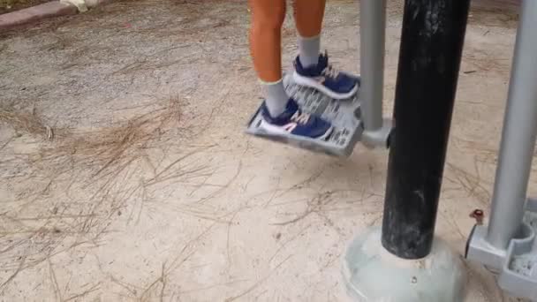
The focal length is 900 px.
For this image, determine the depth of the blue sneaker near (295, 123). I need it in cm.
~313 centimeters
Give the depth of the textured metal platform near (327, 111) relative to the camera. I need it in cm.
~325 centimeters
Not the pixel distance, the real one: how far is the textured metal platform near (327, 111) from the sneaker sole near (285, 133)? I need it in cm.
~24 centimeters
Can you tell how much farther the camera is from the point at (477, 85) than from the sneaker sole near (285, 133)? I need it in cm.
~75 centimeters
What distance separates the white sock near (275, 97) from the camera? I need it in cm.
~315 centimeters
what depth is the point at (192, 237) at
I need it in cm.
~315 centimeters
